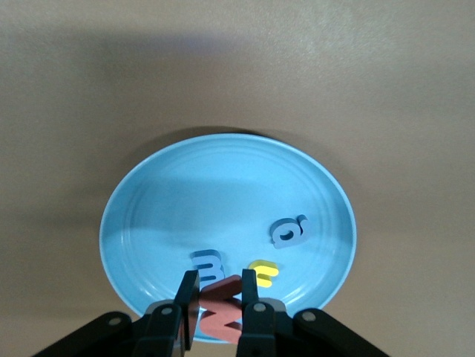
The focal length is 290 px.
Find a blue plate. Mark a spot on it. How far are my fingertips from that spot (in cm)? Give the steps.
Where the fingertips would meet: at (220, 284), depth ≈ 16.4 cm
Blue plate: at (215, 191), depth ≈ 22.1 cm
Forward = object depth - fingertip depth = 22.1 - 16.4 = 5.7 cm
Right of the fingertips ≈ -0.7 cm
Down from the fingertips ≈ -5.1 cm
Straight-line distance = √(forward² + right² + down²) = √(5.7² + (-0.7)² + (-5.1)²) = 7.7 cm
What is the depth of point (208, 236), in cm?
23.8
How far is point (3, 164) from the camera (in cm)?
21.4
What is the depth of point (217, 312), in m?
0.144
